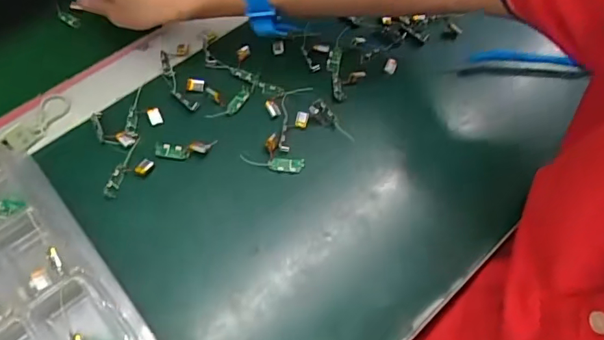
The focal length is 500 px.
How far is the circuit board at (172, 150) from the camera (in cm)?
42.4
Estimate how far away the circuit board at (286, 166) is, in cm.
41.8
